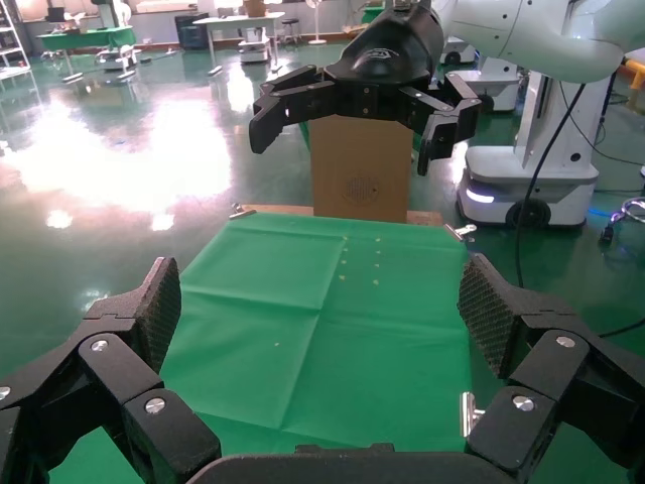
please estimate depth for the brown cardboard box @ (x=362, y=187)
A rough figure will do.
2095 millimetres
please estimate depth for the spot at (x=448, y=242)
A rough figure will do.
1130 millimetres
please estimate depth for the spot at (x=460, y=338)
A rough figure will do.
839 millimetres
